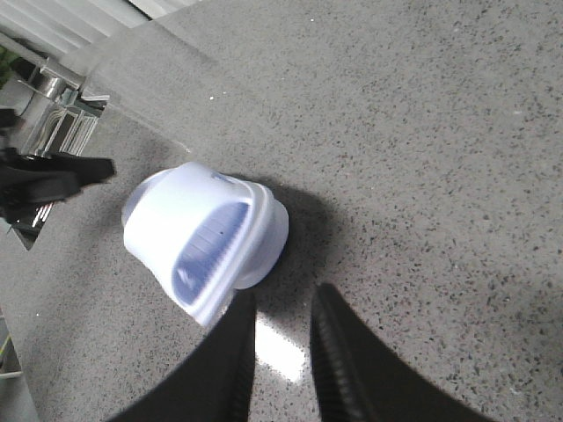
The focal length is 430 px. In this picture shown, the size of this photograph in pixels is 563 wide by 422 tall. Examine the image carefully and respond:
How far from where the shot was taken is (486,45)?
29.1cm

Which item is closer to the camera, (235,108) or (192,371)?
(192,371)

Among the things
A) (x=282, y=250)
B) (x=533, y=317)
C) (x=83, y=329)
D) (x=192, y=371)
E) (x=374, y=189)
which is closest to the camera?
(x=192, y=371)

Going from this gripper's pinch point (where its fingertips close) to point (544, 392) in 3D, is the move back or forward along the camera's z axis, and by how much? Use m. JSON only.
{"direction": "forward", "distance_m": 0.075}

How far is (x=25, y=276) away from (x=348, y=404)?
86.3cm

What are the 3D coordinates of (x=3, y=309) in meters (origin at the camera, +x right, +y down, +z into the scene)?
(-0.509, 0.194, 0.786)

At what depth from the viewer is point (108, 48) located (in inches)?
41.88

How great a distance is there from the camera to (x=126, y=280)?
1.665ft

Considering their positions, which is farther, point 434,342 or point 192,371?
point 434,342

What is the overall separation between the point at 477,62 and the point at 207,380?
28.8 centimetres

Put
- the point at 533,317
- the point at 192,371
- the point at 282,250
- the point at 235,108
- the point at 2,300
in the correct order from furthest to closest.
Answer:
the point at 2,300, the point at 235,108, the point at 282,250, the point at 533,317, the point at 192,371

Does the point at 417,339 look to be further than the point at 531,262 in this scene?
Yes

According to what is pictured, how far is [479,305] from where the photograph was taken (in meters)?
0.226

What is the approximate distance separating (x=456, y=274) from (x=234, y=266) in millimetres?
126

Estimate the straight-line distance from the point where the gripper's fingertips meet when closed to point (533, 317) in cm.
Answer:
15.0

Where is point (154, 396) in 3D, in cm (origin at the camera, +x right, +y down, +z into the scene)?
(-2.1, 3.1, 6.9)

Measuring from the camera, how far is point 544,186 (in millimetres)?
228

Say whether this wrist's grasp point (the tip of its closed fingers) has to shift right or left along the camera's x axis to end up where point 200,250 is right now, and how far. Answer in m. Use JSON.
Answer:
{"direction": "left", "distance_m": 0.056}

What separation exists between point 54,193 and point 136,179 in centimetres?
19.6

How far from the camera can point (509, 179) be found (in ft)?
0.796

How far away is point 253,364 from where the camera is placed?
95 mm

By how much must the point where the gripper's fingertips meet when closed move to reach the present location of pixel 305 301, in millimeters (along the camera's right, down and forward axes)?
(14, 39, 190)

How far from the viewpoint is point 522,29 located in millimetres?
277

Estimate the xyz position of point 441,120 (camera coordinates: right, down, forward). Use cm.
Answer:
(10.5, -5.5, 29.2)

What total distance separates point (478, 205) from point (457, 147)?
0.044 meters

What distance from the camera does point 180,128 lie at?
58.0 cm

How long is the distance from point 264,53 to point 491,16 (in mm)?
268
